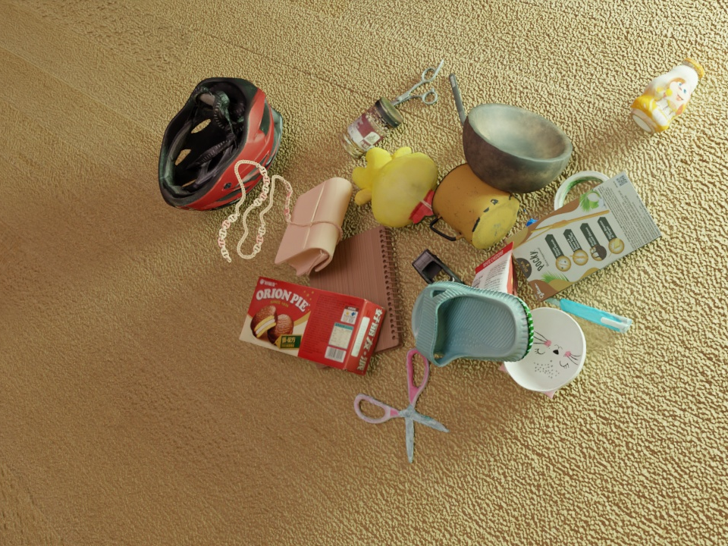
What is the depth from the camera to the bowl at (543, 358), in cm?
95.3
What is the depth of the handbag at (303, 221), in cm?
113.0
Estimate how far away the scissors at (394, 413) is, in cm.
105.7
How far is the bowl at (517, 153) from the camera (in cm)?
102.3
